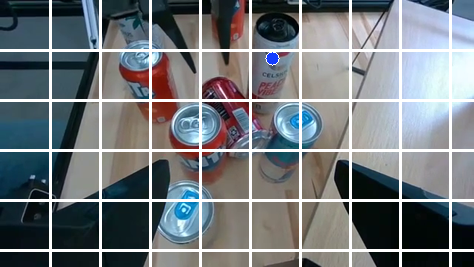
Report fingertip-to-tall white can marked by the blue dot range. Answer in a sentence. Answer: The Euclidean distance from the gripper fingertips to the tall white can marked by the blue dot is 8.8 inches.
